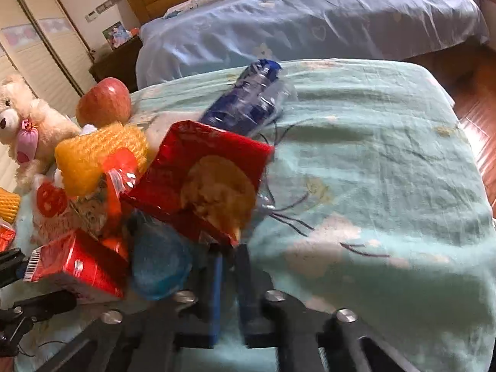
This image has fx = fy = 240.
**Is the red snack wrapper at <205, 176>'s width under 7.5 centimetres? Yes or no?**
Yes

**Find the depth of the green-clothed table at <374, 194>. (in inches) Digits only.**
4.7

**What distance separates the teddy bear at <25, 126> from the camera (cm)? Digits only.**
29.2

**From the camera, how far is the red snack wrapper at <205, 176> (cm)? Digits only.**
11.1

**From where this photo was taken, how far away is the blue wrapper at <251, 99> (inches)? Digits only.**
6.4

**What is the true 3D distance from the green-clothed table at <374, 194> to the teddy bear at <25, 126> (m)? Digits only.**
0.482

